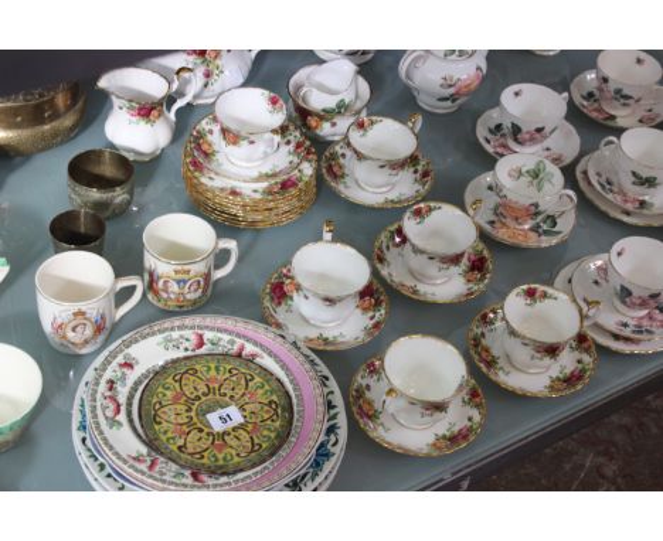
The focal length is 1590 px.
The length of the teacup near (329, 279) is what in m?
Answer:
That's around 0.11m.
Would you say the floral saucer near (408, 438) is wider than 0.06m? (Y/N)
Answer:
Y
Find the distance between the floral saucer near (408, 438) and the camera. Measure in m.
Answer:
That's 1.53m.
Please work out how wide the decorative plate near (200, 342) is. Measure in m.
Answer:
Best guess: 0.22m.
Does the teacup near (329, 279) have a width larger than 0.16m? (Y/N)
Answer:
N
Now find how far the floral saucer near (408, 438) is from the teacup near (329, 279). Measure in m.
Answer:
My estimate is 0.21m.
